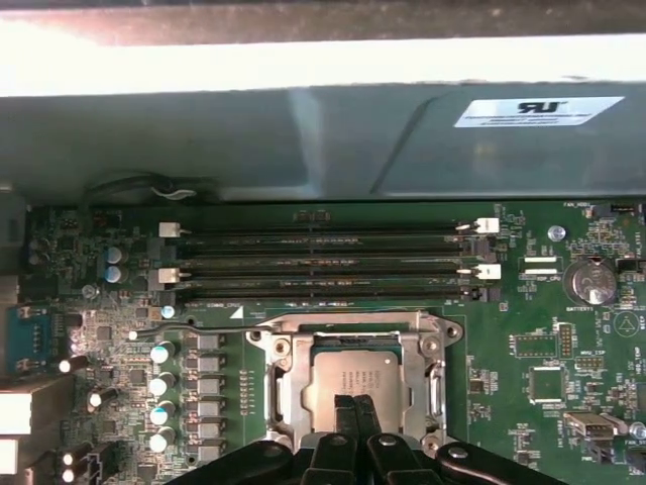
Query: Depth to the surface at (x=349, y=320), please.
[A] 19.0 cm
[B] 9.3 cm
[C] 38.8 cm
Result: A
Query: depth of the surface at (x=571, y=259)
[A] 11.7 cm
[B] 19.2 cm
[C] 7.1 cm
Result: B
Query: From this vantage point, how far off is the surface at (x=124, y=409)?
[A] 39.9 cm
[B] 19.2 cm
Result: B
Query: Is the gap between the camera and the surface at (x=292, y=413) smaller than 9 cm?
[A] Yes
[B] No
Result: B
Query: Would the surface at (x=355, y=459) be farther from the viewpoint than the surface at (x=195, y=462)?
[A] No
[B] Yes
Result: A
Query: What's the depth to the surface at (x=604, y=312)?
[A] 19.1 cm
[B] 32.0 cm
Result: A
